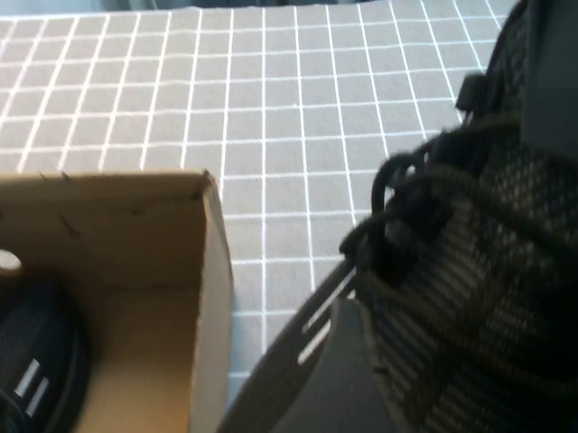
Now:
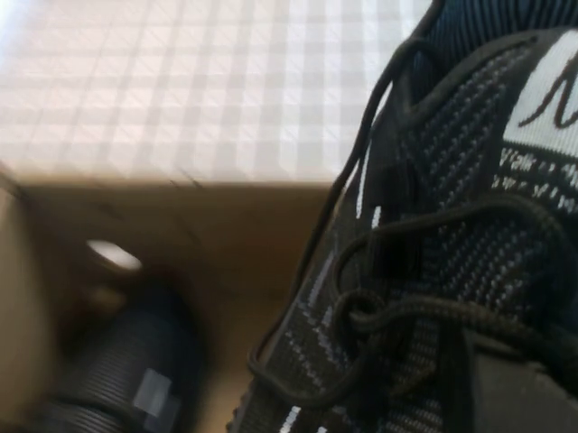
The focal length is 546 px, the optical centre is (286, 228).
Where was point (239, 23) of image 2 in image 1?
[130, 37]
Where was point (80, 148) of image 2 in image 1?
out of view
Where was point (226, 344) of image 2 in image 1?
[117, 336]
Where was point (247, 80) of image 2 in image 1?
[138, 89]
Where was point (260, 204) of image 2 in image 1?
[129, 191]
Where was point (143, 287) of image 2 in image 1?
[28, 285]
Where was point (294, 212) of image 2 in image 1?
[164, 197]
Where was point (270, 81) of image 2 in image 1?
[160, 90]
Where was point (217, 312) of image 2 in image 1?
[108, 307]
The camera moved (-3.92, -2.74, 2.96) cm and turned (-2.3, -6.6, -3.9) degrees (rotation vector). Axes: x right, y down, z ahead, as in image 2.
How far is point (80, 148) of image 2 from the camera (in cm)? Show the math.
Same point in image 1: out of view, so can't triangulate
Estimated depth: about 55.2 cm
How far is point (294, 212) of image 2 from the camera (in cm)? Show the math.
Same point in image 1: (164, 197)
Lens distortion: small
With the camera's turn undone = (164, 197) rotated by (2.3, 6.6, 3.9) degrees = (231, 170)
Parallax in x = 231 - 294 = -63 px
Pixels from centre = 231 - 286 = -55 px
Depth = (focal length * move right - pixels from centre * move ahead) / parallax = (546 * (-3.92) - (-55) * 2.96) / (-63) = (-2140.32 - (-162.8)) / (-63) = -1977.52 / (-63) = 31.4 cm
